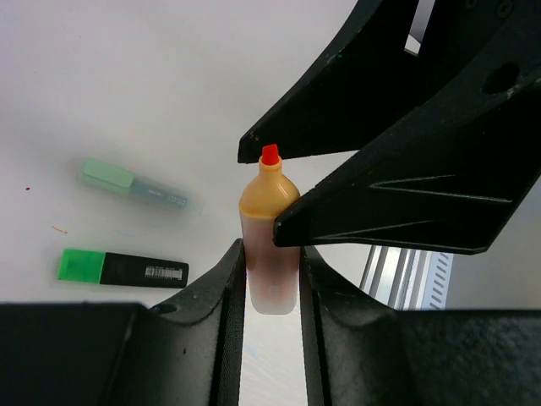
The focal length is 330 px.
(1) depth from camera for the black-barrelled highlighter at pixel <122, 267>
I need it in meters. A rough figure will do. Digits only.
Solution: 0.28
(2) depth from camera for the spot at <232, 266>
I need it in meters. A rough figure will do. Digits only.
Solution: 0.11
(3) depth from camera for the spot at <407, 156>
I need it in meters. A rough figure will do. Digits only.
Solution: 0.10
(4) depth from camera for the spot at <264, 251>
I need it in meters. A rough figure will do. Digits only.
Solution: 0.13
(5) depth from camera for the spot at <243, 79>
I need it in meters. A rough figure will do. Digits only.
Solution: 0.42
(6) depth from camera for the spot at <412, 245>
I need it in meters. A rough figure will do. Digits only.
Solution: 0.12
